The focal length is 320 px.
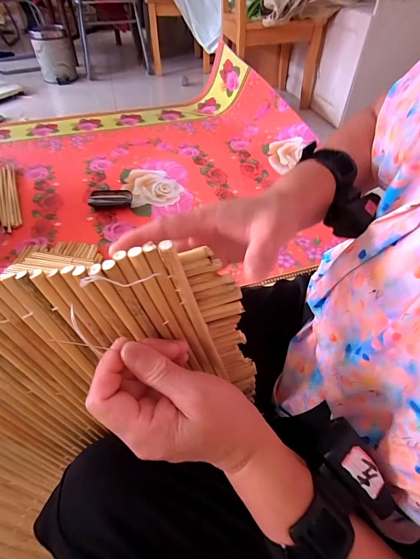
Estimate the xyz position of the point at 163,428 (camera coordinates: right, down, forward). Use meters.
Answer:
(-0.028, 0.090, 0.191)

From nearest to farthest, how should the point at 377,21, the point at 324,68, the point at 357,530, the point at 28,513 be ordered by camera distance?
the point at 357,530 → the point at 28,513 → the point at 377,21 → the point at 324,68

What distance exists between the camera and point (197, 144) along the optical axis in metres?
1.501

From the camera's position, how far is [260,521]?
0.712 feet

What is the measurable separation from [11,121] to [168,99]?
1017 millimetres

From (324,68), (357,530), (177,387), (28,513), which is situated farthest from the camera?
(324,68)

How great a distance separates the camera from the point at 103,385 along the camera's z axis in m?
0.193

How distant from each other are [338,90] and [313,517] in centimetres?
207.8

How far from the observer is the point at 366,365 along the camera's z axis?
262 mm

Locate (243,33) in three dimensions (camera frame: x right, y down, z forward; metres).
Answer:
(0.153, -1.129, 1.451)

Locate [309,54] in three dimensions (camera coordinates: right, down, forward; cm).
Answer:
(51.9, -117.5, 164.8)

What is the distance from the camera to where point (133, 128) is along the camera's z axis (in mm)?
1608

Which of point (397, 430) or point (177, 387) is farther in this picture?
point (397, 430)

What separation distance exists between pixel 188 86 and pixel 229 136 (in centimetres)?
76.9

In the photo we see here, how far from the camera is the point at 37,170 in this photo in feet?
4.406

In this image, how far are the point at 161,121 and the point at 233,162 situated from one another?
0.561m

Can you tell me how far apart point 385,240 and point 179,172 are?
3.921 feet

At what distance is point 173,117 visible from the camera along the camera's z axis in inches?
66.78

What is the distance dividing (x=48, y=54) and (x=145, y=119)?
0.723 metres

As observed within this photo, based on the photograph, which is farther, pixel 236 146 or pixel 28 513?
pixel 236 146

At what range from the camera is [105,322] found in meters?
0.224

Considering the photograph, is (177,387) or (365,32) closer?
(177,387)

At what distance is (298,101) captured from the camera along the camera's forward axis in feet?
6.099
